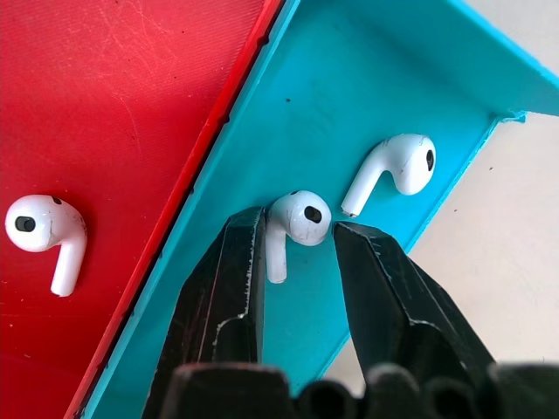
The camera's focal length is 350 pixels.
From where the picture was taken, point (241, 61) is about 8 centimetres away.
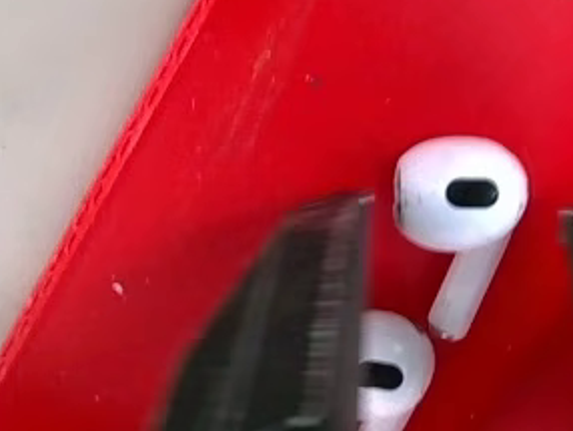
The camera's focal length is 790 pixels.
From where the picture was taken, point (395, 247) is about 11 centimetres away.
